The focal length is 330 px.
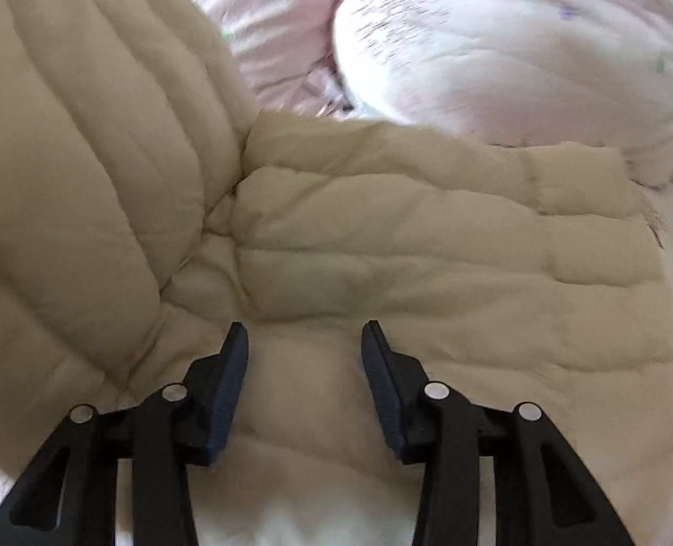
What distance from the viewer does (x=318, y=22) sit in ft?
1.004

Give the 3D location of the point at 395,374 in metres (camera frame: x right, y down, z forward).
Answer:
(0.016, 0.028, 0.084)

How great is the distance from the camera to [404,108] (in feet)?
1.065

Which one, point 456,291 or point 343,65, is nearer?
point 456,291

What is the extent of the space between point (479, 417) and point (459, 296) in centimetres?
5.1

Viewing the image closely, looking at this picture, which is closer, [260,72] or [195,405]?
[195,405]

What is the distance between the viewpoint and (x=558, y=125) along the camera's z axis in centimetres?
27.1

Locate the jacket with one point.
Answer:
(412, 251)

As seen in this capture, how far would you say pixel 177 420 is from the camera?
6.3 centimetres

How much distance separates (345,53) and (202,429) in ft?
1.276

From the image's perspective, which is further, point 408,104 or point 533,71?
point 408,104

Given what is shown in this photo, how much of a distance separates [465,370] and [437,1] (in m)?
0.335

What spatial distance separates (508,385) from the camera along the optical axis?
0.096 meters

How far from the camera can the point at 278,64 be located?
0.319 m

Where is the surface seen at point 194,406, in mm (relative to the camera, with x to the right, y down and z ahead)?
(-34, 33, 69)

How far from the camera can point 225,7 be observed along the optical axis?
0.270m

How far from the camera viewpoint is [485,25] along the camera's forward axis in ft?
0.744
